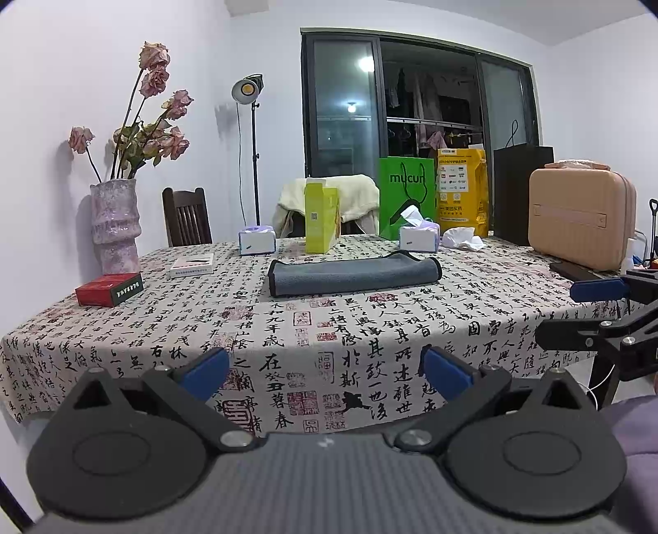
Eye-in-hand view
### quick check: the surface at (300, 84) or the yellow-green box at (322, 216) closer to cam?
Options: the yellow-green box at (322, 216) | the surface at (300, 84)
the yellow-green box at (322, 216)

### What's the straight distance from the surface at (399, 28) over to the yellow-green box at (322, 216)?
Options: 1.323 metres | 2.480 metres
2.480 metres

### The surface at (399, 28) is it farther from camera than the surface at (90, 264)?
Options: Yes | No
Yes

